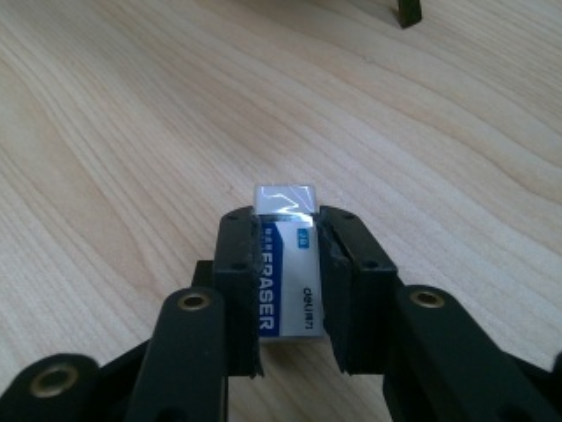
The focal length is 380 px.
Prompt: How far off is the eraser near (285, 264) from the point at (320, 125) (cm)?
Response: 7 centimetres

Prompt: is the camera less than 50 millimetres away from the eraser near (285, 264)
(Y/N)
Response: N

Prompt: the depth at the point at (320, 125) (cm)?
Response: 13 centimetres

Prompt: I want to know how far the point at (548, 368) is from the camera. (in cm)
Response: 11 centimetres

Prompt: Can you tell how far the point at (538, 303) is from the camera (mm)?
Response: 115 millimetres

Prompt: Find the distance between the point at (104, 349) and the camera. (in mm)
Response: 101 millimetres

